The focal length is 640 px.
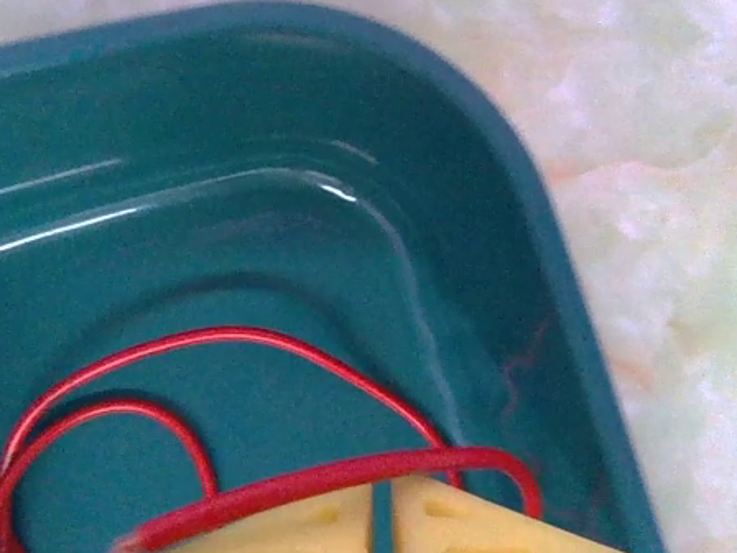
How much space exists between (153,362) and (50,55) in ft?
0.259

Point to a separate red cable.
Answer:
[254,336]

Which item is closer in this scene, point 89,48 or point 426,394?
point 89,48

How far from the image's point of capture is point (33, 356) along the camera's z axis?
0.514 ft

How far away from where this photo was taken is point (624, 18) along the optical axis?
0.187 metres

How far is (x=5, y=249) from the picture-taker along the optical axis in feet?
0.503

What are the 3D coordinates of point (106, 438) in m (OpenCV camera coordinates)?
(-0.064, 0.040, 0.158)

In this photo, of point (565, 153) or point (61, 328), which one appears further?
point (565, 153)

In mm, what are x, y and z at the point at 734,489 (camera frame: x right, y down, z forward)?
(101, 59, 177)

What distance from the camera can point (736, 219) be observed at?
0.605 feet

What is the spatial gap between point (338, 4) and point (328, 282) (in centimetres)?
7.9

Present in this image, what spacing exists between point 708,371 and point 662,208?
0.048m

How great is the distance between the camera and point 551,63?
0.600 ft

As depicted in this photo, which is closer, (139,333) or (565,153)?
(139,333)

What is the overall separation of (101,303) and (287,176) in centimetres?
5.6

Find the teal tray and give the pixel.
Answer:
[532, 175]

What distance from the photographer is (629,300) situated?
17.9 centimetres

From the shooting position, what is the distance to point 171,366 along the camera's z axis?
16.1 cm

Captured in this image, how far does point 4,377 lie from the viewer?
156mm
